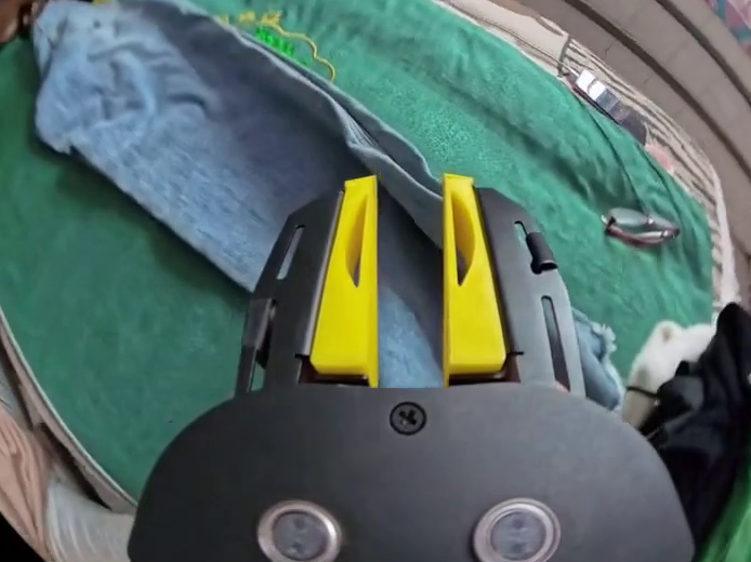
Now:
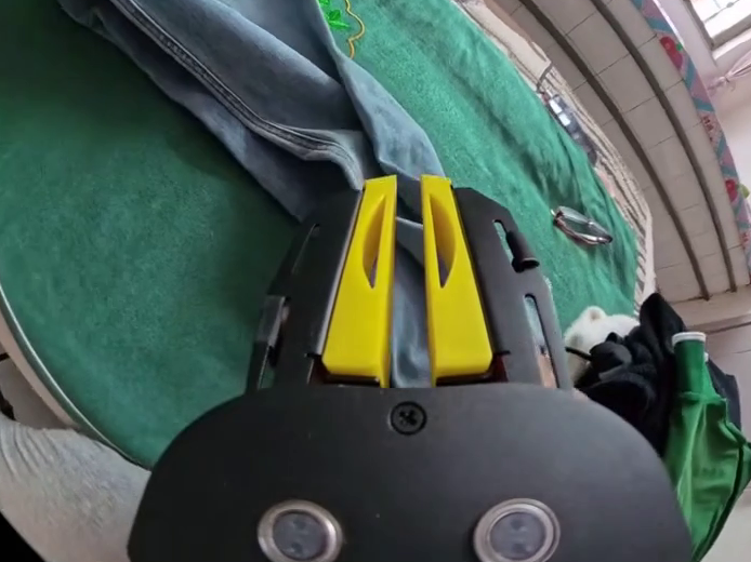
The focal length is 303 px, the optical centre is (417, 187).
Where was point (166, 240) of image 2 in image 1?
[174, 361]
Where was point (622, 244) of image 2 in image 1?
[692, 229]
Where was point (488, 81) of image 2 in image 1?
[496, 84]
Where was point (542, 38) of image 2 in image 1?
[554, 8]
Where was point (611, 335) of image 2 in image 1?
[683, 365]
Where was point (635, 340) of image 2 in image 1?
[710, 368]
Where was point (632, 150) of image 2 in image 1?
[682, 102]
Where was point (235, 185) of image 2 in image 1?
[224, 296]
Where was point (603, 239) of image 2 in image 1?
[668, 233]
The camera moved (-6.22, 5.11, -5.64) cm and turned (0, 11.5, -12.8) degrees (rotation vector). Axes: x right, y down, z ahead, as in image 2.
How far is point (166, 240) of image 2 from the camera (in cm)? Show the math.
Same point in image 1: (174, 361)
Lens distortion: too large to triangulate
Depth ~ 18.8 cm
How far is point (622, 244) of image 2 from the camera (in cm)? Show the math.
Same point in image 1: (692, 229)
Lens distortion: too large to triangulate
Depth ~ 54.7 cm
